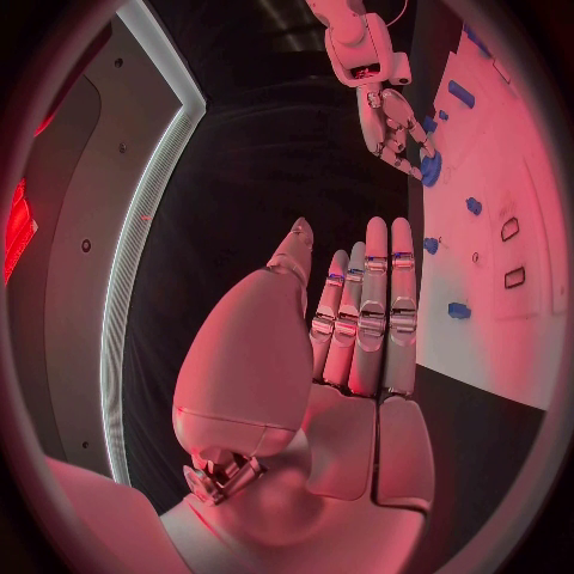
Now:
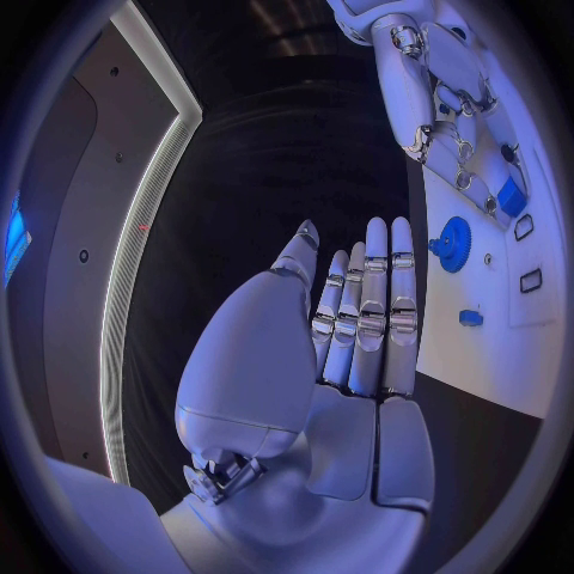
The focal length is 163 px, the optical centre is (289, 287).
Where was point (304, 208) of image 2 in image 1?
[305, 204]
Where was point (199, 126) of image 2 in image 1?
[202, 117]
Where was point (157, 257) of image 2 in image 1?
[159, 248]
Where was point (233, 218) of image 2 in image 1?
[236, 210]
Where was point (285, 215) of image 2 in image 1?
[287, 209]
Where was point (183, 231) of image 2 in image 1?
[186, 222]
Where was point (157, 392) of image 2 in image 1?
[158, 381]
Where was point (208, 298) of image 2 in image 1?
[210, 288]
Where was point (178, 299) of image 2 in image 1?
[180, 289]
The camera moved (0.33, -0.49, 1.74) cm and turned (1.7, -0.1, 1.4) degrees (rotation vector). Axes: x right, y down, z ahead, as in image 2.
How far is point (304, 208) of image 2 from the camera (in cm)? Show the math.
Match in image 1: (305, 204)
Lens distortion: too large to triangulate
Depth by eye ≈ 63.1 cm
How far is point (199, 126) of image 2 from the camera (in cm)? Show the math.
Match in image 1: (202, 117)
Lens distortion: too large to triangulate
Depth by eye ≈ 119.5 cm
